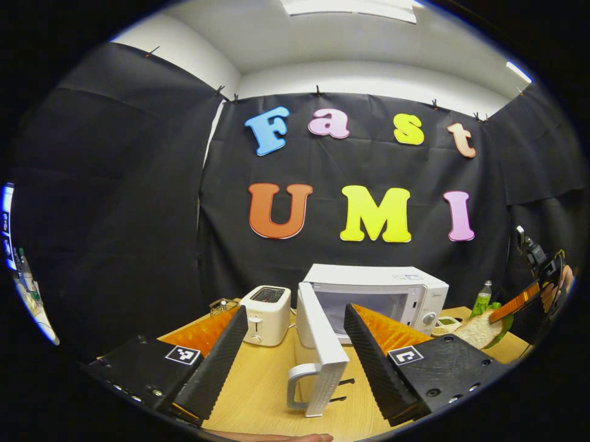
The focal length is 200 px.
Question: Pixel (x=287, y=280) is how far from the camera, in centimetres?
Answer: ~87.4 centimetres

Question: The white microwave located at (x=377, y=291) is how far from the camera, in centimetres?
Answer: ~40.9 centimetres

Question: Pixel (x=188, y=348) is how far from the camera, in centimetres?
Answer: ~7.2 centimetres

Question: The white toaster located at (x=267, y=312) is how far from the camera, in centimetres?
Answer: ~44.7 centimetres

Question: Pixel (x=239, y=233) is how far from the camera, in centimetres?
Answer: ~92.0 centimetres

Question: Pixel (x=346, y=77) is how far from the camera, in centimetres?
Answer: ~101.6 centimetres

